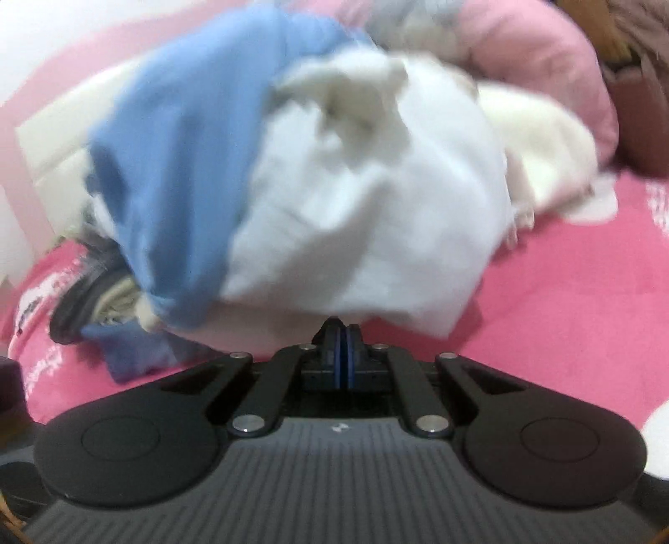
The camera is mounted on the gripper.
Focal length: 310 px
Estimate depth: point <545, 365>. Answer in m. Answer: 0.159 m.
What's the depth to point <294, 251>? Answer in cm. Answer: 12.5 cm.
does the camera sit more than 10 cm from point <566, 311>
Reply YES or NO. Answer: YES.
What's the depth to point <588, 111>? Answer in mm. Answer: 235 mm.
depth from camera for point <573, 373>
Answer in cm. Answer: 14.7 cm.
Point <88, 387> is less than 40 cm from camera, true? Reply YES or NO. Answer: YES.
